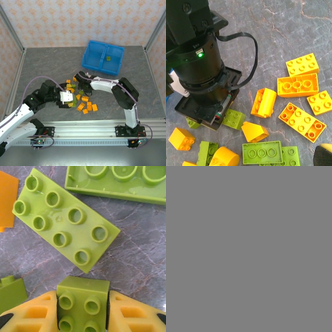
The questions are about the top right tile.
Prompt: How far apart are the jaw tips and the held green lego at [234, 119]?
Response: Something like 19.6 centimetres.

